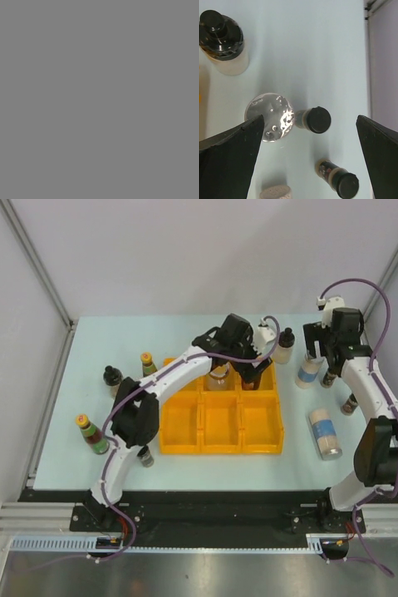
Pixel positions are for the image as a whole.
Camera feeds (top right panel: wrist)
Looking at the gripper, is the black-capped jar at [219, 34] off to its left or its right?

The answer is left.

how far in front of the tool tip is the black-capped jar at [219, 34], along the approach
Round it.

Around 4 inches forward.

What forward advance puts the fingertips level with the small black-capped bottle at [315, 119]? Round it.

About 2 inches along the axis.

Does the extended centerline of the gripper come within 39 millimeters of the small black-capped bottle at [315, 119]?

no

